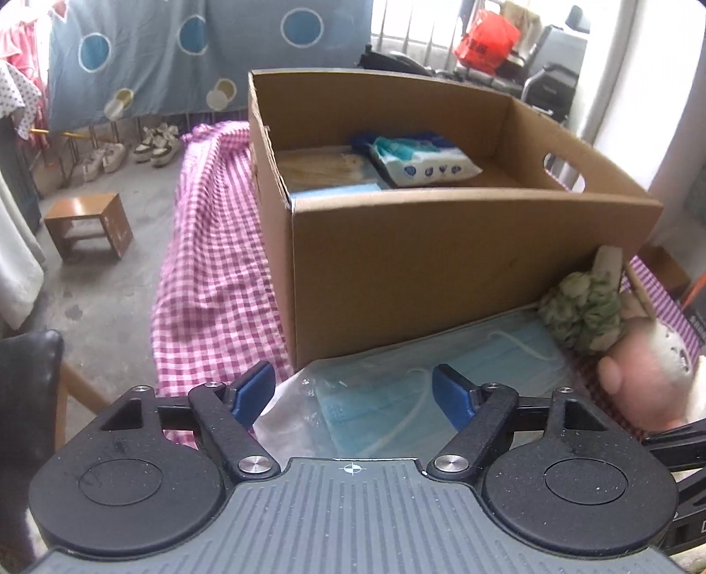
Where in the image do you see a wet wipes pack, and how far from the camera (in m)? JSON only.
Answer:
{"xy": [424, 161], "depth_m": 0.324}

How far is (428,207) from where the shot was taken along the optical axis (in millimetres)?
126

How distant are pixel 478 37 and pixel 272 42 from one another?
36.87 inches

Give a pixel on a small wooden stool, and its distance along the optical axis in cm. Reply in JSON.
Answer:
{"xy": [88, 225], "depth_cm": 80.0}

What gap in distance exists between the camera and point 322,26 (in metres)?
1.203

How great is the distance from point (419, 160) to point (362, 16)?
148.5 centimetres

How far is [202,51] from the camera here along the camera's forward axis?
1.123 m

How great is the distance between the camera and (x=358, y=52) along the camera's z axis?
134.9 centimetres

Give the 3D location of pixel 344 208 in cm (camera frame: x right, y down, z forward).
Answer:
(-0.3, -2.9, 11.5)

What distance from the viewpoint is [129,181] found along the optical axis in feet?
3.777

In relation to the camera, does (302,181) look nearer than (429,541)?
No

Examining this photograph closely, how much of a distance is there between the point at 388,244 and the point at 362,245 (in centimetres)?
1.1

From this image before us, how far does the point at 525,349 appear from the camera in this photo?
0.205m

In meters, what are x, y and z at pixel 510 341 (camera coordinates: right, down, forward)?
(0.107, 0.035, 0.207)

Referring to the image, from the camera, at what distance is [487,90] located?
36.3cm

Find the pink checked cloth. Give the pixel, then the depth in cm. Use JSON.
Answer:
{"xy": [212, 283], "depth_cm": 22.3}

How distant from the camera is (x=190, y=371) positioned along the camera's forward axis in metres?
0.176

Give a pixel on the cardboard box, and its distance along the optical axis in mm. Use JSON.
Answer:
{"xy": [441, 247], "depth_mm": 146}

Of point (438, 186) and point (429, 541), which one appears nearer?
point (429, 541)

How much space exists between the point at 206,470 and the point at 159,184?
1414 mm

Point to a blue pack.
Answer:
[336, 190]
